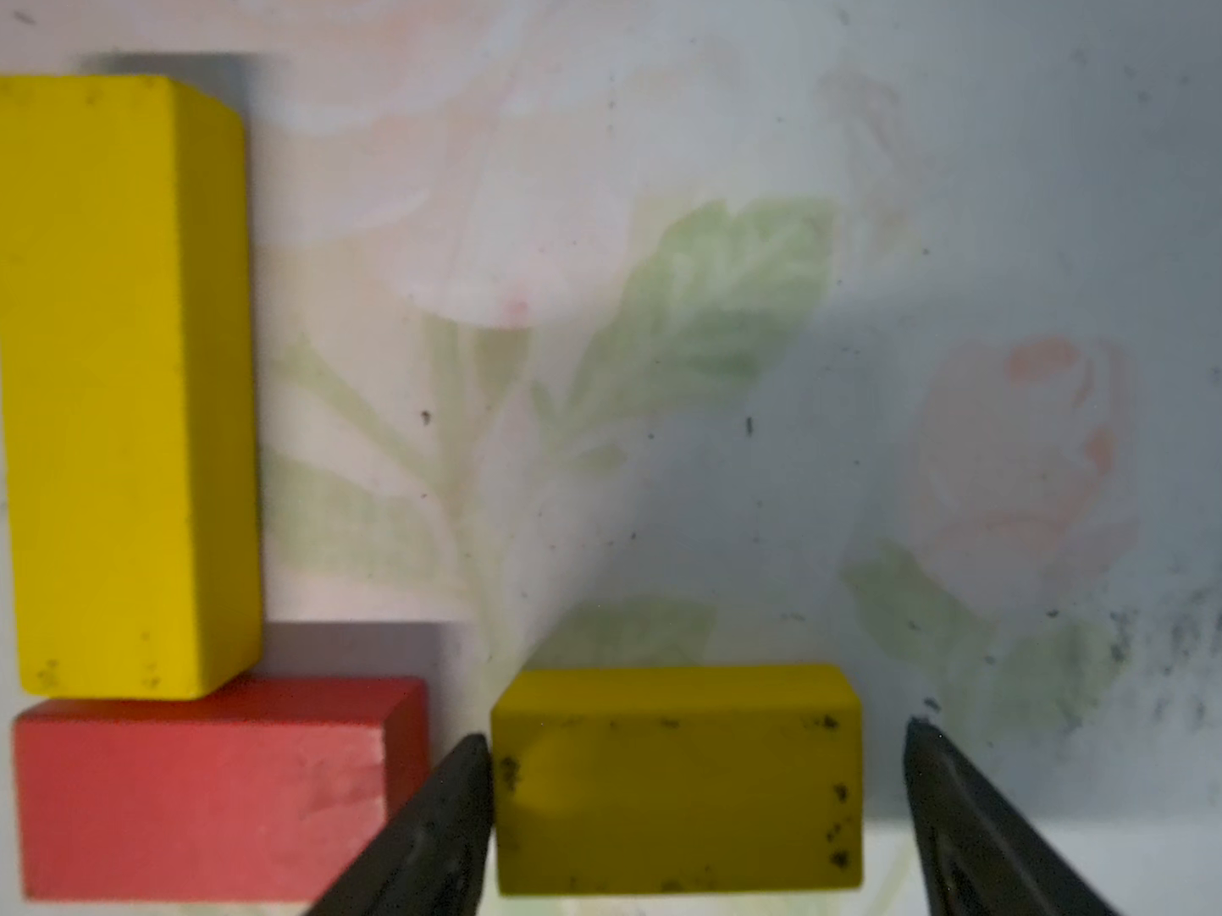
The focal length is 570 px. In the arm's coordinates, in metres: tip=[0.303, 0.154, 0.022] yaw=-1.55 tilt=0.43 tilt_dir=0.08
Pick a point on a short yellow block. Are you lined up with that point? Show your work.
Short yellow block: pixel (678, 780)
Spot straight below the gripper: (683, 746)
Gap right in the image: about 0.000 m
Gap up in the image: about -0.001 m
Image right, in the arm's axes = (cos(yaw), sin(yaw)) = (cos(-1.55), sin(-1.55)) = (0.021, -1.000)
Image up, in the arm's axes = (-sin(yaw), cos(yaw)) = (1.000, 0.021)
Move = gap right * image right + gap up * image up = 0.000 * (0.021, -1.000) + (-0.001) * (1.000, 0.021) = (-0.001, 0.000) m
New position = tip + move = (0.303, 0.154) + (-0.001, 0.000) = (0.302, 0.154) m
Distance to move = sqrt((-0.001)^2 + 0.000^2) = 0.001 m
Lined up (within 0.02 m)? 0.001 < 0.02, so yes
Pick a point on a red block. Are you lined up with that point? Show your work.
Red block: pixel (209, 788)
Spot straight below the gripper: (683, 746)
Gap right in the image: about -0.077 m
Gap up in the image: about -0.005 m
Image right, in the arm's axes = (cos(yaw), sin(yaw)) = (cos(-1.55), sin(-1.55)) = (0.021, -1.000)
Image up, in the arm's axes = (-sin(yaw), cos(yaw)) = (1.000, 0.021)
Move = gap right * image right + gap up * image up = -0.077 * (0.021, -1.000) + (-0.005) * (1.000, 0.021) = (-0.007, 0.077) m
New position = tip + move = (0.303, 0.154) + (-0.007, 0.077) = (0.296, 0.231) m
Distance to move = sqrt((-0.007)^2 + 0.077^2) = 0.077 m
Lined up (within 0.02 m)? 0.077 >= 0.02, so no
